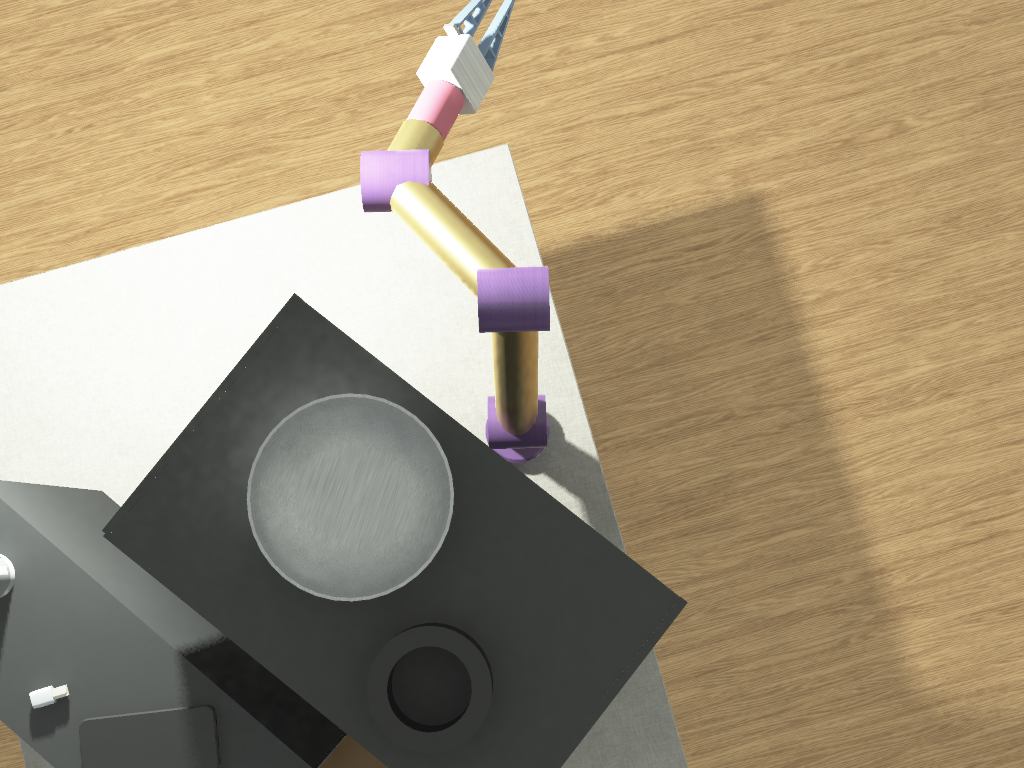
camera range to the bowl at (350, 497):
4.6 feet.
the bowl at (350, 497) / the plug at (47, 695) distance:
1.5 feet.
the point at (401, 74) / the point at (512, 454) distance:
3.8 feet.
the plug at (47, 695) distance from lens:
5.2 feet.
the point at (109, 447) z-depth:
6.9 feet.
camera distance the point at (586, 390) minus the point at (512, 454):
2.7 feet.
dist the point at (677, 739) to the point at (38, 36):
6.3 feet.
the point at (227, 496) distance to camera:
4.6 feet.
